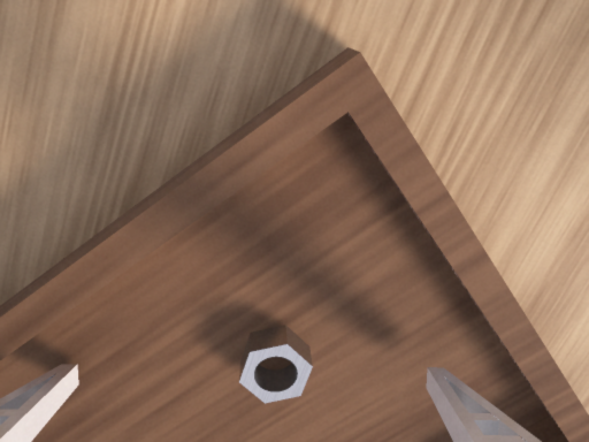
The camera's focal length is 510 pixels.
depth of the point at 412,394 - 5.5 in
distance from camera to the tray at pixel 296,272 - 4.9 in
Euclidean the nut at pixel 275,379–the tray at pixel 296,272 - 1.2 in
depth of the nut at pixel 275,379 - 5.2 in
depth at the point at 509,261 - 5.1 in
